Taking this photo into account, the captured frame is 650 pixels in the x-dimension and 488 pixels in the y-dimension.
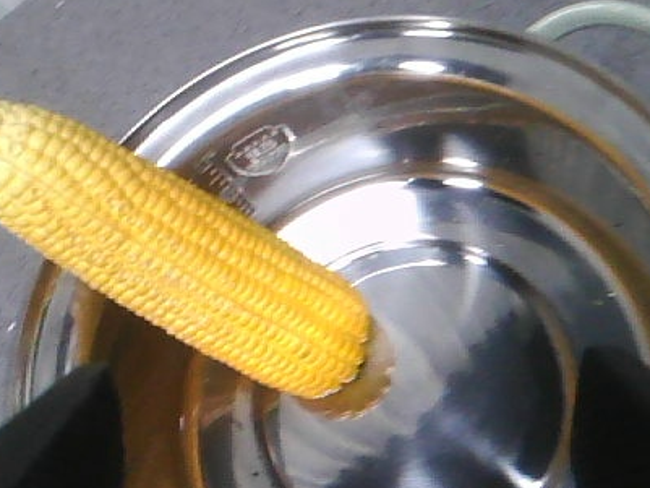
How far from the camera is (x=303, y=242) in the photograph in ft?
1.133

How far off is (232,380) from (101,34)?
10.72 inches

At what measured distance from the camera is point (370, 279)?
0.356 metres

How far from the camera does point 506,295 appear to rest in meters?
0.346

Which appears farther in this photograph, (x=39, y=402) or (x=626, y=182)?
(x=626, y=182)

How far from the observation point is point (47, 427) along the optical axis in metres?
0.096

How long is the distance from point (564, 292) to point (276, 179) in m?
0.129

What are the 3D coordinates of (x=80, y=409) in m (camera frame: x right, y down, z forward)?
(-0.031, 0.021, 0.102)

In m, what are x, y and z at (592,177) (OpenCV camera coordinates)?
(0.093, -0.023, 0.277)

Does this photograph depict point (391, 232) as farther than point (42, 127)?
Yes

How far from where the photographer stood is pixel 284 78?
1.006 ft

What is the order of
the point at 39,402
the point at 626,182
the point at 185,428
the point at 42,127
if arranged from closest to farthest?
the point at 39,402 < the point at 42,127 < the point at 626,182 < the point at 185,428

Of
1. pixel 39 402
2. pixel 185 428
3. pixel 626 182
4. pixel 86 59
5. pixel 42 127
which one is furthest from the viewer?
pixel 86 59

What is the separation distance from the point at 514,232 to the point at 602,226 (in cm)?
5.0

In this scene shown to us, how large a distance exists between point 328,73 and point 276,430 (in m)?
0.151

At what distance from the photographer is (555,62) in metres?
0.273

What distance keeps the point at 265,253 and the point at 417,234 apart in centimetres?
10.5

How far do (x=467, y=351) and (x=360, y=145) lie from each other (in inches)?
3.96

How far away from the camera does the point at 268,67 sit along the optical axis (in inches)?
12.12

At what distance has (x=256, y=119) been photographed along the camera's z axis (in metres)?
0.313

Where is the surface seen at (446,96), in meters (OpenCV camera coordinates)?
(0.045, -0.055, 0.296)

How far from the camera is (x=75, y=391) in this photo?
0.105 m

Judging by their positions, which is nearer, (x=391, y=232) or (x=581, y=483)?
(x=581, y=483)
